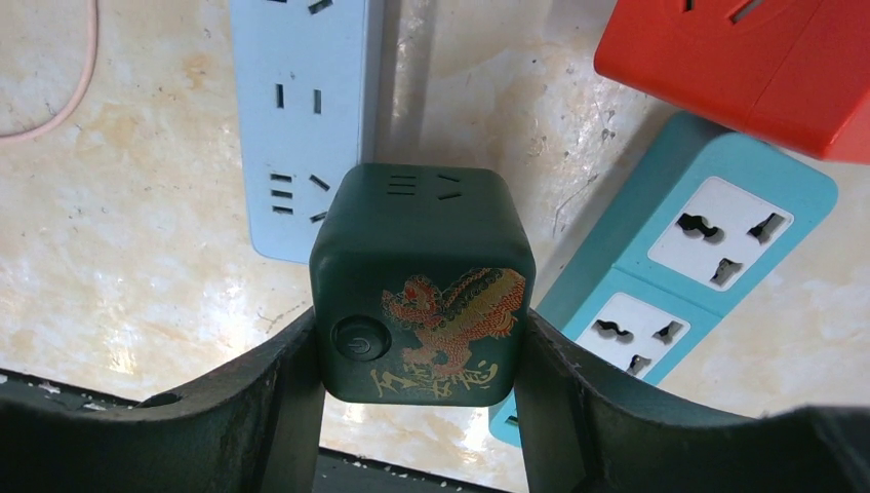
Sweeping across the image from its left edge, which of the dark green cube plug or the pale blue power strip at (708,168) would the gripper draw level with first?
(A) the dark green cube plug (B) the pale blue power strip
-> (A)
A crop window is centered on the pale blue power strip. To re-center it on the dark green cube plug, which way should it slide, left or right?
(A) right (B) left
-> (B)
